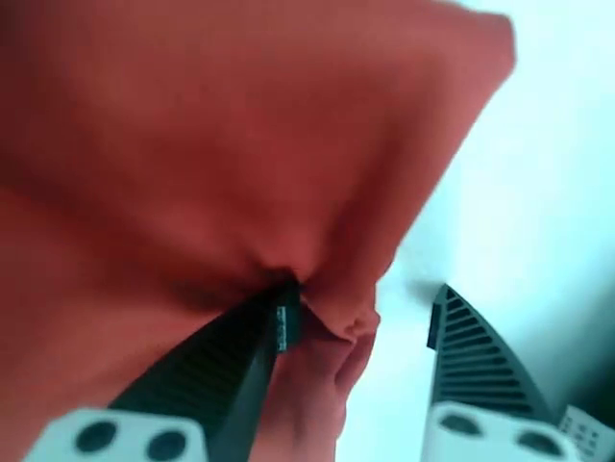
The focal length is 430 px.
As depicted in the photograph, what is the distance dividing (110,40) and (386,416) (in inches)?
6.03

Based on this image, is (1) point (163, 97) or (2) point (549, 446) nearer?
(2) point (549, 446)

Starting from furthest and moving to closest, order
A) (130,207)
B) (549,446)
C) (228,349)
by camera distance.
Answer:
(130,207) > (228,349) > (549,446)

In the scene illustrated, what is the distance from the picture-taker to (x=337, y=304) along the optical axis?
0.440 feet

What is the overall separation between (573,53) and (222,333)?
0.11 meters

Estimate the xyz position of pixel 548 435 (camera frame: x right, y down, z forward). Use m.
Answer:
(0.039, 0.035, 0.074)

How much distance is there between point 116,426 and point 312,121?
81 millimetres

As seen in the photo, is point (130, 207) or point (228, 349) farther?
point (130, 207)

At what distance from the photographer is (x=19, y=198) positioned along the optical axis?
0.372 feet

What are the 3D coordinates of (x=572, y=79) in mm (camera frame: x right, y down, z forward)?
(65, -39, 111)

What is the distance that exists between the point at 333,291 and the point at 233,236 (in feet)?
0.12

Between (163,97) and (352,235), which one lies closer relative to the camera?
(163,97)

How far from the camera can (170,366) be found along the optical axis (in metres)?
0.09

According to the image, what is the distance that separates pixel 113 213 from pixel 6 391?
7.6 cm

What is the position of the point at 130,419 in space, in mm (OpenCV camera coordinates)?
(-32, 32, 75)

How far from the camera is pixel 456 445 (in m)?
0.07

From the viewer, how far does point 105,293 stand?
13.3 cm

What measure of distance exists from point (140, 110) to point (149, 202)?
0.083 feet

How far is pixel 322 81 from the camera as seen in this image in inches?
4.35

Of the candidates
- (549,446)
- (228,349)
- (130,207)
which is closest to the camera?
(549,446)

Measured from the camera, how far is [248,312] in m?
0.12

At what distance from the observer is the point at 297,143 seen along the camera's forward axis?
117 mm

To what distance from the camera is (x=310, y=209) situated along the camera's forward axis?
12.6cm
